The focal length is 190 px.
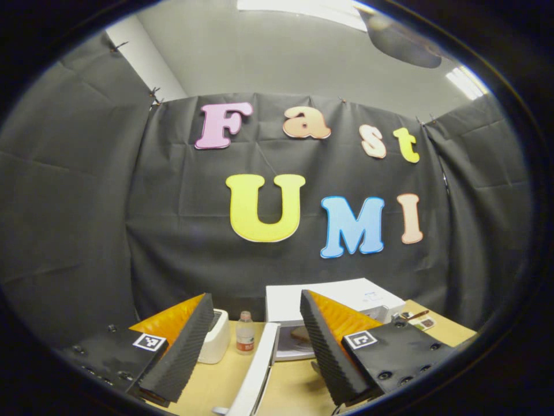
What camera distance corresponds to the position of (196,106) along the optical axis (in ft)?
2.81

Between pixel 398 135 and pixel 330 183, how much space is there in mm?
694

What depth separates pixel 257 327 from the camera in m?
0.64

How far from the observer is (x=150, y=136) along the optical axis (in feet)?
2.54

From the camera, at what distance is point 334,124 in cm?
89.9

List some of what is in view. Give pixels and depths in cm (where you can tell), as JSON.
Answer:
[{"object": "little bottle", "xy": [245, 332], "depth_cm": 45.2}, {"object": "microwave oven", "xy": [348, 292], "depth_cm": 54.7}, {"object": "small white appliance", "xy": [216, 341], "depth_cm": 39.6}, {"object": "wooden desk", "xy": [208, 381]}]

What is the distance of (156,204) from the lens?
0.71 metres

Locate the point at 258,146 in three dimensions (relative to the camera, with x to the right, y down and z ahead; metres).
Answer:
(-0.082, -0.339, 0.847)

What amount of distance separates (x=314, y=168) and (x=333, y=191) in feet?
0.51

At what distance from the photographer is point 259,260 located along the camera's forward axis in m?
0.74

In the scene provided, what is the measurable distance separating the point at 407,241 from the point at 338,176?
0.57 metres

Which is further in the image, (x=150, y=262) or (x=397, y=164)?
(x=397, y=164)

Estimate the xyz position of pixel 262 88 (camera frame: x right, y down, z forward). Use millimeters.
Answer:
(-131, -1893, 2064)

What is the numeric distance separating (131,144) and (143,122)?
0.21 metres

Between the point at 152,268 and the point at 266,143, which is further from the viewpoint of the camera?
the point at 266,143

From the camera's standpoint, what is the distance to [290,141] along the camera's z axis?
0.86 metres

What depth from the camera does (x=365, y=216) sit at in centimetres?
84.4

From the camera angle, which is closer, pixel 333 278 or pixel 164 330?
pixel 164 330
